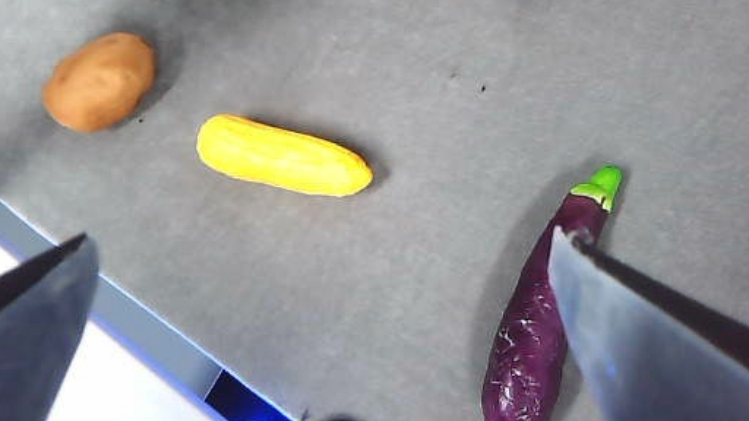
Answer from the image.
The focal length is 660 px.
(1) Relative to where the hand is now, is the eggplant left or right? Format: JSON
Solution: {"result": "right"}
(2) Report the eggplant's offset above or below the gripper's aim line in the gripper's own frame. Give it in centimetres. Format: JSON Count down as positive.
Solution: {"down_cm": 18.0}
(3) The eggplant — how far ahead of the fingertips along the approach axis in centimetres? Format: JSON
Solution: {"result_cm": 19.4}
